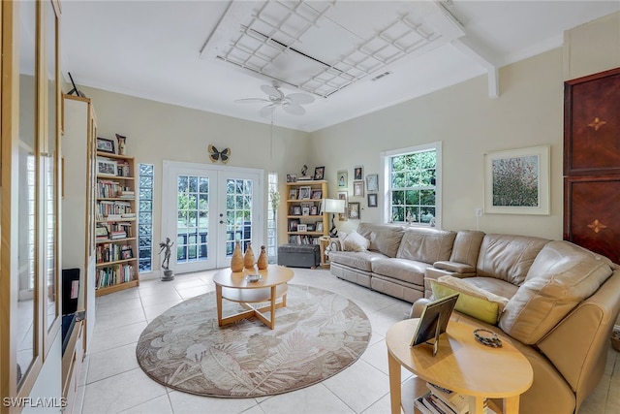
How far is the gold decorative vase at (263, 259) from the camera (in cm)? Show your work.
Edges: (262, 245), (262, 270)
Actual span ≈ 30.0 cm
Span in the image = 270 − 245 = 25 px
Focal length ≈ 260 px
Distance from the camera = focal length × actual span ÷ span in the image = 260 × 30.0 ÷ 25 = 312.0 cm
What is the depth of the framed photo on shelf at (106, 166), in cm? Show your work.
Edges: (96, 166), (117, 166)
Actual span ≈ 30.5 cm
Span in the image = 117 − 96 = 21 px
Distance from the camera = focal length × actual span ÷ span in the image = 260 × 30.5 ÷ 21 = 377.6 cm
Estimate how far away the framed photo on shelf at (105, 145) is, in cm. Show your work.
Edges: (96, 145), (114, 145)
Actual span ≈ 27.2 cm
Span in the image = 114 − 96 = 18 px
Distance from the camera = focal length × actual span ÷ span in the image = 260 × 27.2 ÷ 18 = 392.9 cm
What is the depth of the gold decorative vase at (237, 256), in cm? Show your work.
Edges: (237, 240), (237, 272)
Actual span ≈ 37.6 cm
Span in the image = 272 − 240 = 32 px
Distance from the camera = focal length × actual span ÷ span in the image = 260 × 37.6 ÷ 32 = 305.5 cm
